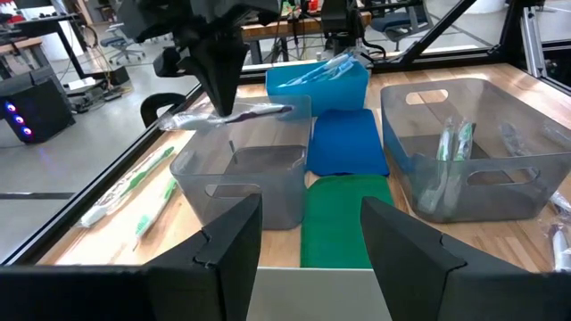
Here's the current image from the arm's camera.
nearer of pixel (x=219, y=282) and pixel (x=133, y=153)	Pixel (x=219, y=282).
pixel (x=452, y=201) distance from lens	0.277 meters.
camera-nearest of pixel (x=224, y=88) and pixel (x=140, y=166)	Pixel (x=224, y=88).
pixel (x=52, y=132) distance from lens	2.922 meters.
